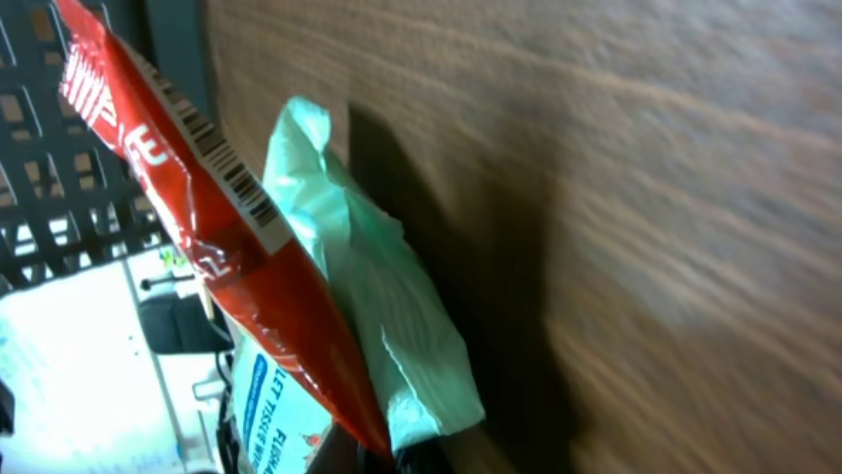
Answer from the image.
1. Say whether the red stick packet @ (224, 222) is left of the gripper. True or false?
True
2. The pale green packet @ (350, 235) within 2 inches of the fingers' ends? True or false?
True
3. how far up or down should you move the gripper, in its own frame, to line up on the red stick packet @ (224, 222), in inches? A rough figure will do. Tell me briefly.
Approximately 2 inches up.
